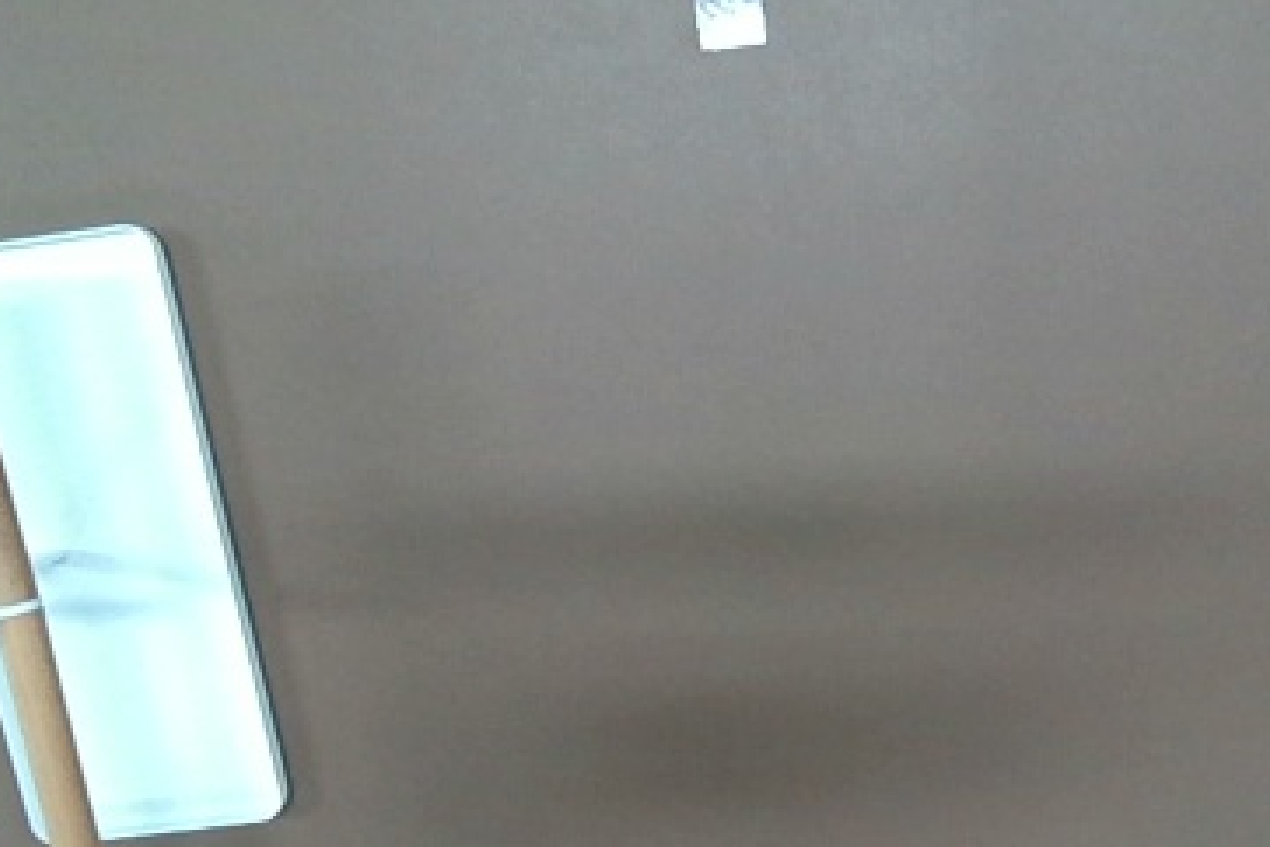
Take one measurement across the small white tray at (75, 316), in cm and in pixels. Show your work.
True size ~ 23.9 cm
Edge pixels: (51, 235), (199, 826)
Size in pixels = sqrt((199 - 51)**2 + (826 - 235)**2) = 609 px
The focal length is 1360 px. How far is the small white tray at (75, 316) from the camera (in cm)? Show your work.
Depth = focal length * true size / size in pixels = 1360 * 23.9 / 609 = 53.4 cm
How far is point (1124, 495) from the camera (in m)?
0.53
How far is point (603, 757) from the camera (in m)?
0.55
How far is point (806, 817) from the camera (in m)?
0.56
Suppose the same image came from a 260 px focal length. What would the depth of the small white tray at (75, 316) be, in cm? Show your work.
Depth = focal length * true size / size in pixels = 260 * 23.9 / 609 = 10.2 cm
